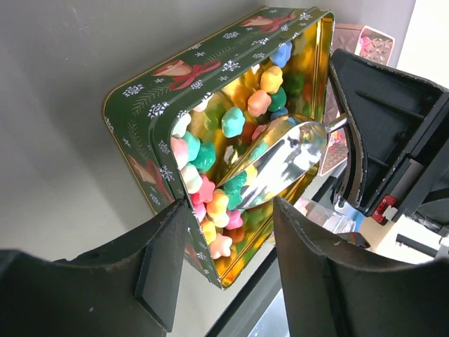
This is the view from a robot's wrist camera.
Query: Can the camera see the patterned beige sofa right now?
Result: no
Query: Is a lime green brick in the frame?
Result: no
